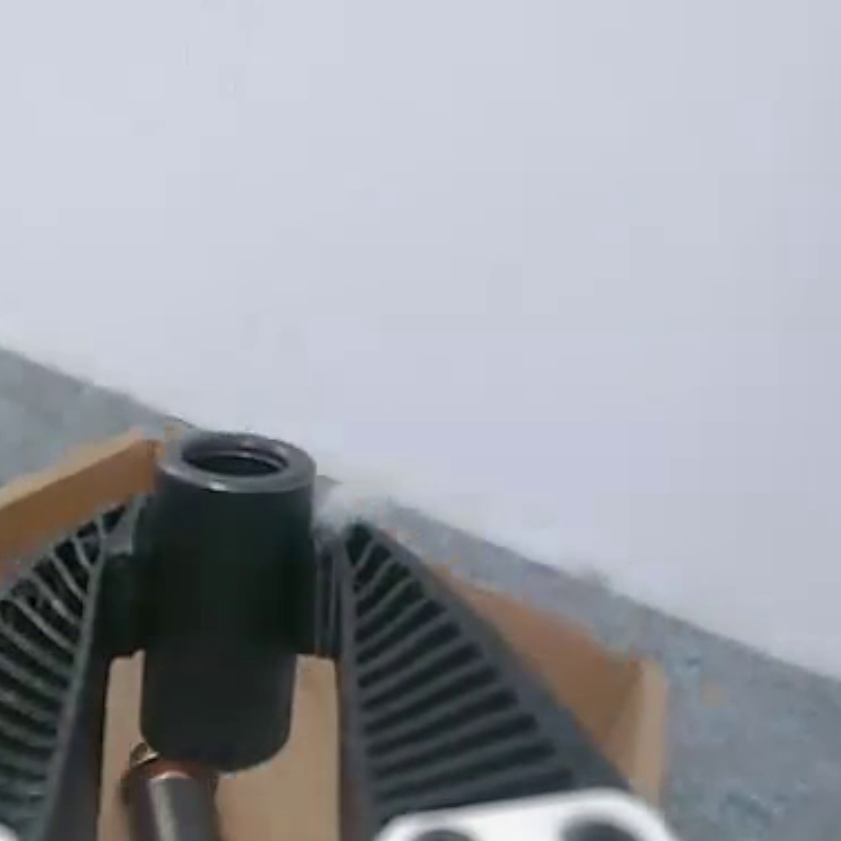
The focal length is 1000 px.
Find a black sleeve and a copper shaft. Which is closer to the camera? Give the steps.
Black sleeve: pixel (224, 639), depth ≈ 11.0 cm
Copper shaft: pixel (157, 795), depth ≈ 19.5 cm
Depths: 11.0 < 19.5
Closer: black sleeve
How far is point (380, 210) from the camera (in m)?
0.364
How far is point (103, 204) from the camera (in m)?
0.395
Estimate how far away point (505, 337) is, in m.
0.362
